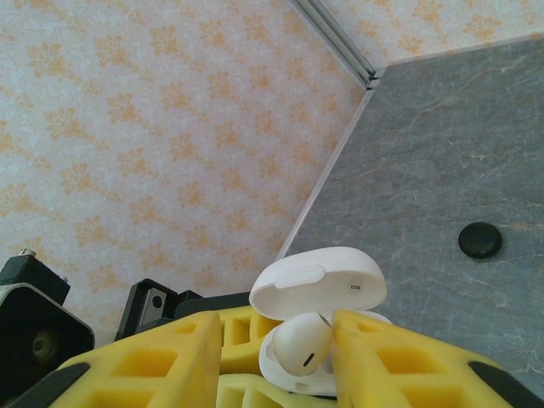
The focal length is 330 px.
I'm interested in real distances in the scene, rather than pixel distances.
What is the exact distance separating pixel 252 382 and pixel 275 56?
70.3 centimetres

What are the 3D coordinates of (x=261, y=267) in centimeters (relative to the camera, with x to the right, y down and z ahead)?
(-3.4, 15.8, 79.5)

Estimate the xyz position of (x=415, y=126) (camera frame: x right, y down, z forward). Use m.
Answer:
(0.259, -0.139, 0.614)

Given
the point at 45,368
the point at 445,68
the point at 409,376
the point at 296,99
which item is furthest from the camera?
the point at 296,99

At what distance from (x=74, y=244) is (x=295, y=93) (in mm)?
538

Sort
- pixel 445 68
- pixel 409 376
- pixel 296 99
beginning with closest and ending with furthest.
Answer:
1. pixel 409 376
2. pixel 445 68
3. pixel 296 99

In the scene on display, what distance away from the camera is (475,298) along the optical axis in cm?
41.0

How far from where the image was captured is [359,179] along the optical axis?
2.143 ft

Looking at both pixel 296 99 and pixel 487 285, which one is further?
pixel 296 99

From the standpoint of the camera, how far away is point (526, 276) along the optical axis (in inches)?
15.06

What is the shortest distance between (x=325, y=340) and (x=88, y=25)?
625mm

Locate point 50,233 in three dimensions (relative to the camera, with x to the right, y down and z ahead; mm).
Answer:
(-379, 54, 555)

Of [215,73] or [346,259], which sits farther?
[215,73]

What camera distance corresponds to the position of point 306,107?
77.4cm

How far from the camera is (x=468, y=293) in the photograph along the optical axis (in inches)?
16.46

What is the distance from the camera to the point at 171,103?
0.62 metres

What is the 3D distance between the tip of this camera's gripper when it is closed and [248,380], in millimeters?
32

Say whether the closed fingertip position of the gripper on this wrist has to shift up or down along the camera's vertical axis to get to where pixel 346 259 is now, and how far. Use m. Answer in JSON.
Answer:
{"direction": "up", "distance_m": 0.018}

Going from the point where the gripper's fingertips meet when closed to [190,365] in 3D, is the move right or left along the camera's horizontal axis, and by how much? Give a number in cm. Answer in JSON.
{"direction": "left", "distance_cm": 1.7}

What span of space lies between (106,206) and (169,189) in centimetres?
11.5

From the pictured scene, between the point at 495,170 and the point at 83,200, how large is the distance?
2.145ft

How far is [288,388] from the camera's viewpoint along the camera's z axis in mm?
102

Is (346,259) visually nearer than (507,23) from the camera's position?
Yes

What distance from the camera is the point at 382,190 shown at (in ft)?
1.97

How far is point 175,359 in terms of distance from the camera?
6.5 cm

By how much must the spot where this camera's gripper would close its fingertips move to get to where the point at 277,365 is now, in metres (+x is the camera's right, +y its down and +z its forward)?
(0.000, 0.016, 0.010)

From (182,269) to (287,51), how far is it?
1.698 ft
